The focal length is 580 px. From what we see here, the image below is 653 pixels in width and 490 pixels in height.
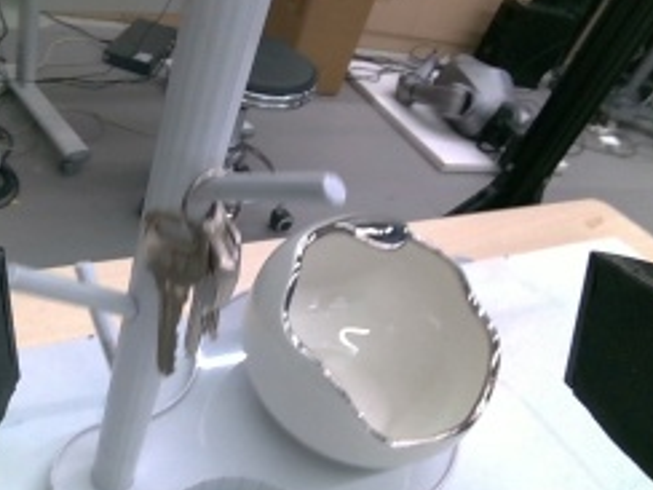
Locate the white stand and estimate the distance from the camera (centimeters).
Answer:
[199,167], 15.6 centimeters

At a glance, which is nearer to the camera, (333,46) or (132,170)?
(132,170)

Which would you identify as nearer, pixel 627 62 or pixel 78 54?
pixel 627 62

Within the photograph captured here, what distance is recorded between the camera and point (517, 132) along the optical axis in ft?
7.826

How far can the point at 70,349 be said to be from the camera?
32.4 centimetres

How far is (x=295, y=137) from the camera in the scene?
2.103 metres

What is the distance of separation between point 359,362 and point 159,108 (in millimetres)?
1770

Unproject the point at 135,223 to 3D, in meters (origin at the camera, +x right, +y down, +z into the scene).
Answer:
(-0.492, -0.055, 1.440)

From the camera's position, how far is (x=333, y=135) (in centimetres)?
223.2

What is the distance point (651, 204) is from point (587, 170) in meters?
0.287

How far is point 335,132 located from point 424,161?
0.353 metres

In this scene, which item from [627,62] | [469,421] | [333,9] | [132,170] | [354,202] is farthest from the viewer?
[333,9]

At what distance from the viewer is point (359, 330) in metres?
0.365

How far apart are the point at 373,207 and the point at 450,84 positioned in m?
0.810

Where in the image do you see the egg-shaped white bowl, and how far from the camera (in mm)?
(367, 352), 362 mm

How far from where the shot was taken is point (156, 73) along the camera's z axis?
6.914 feet

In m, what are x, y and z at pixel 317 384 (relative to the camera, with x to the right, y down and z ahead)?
(-0.005, 0.063, 0.266)

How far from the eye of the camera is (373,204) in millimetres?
1924

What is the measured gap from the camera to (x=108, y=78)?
1968 mm
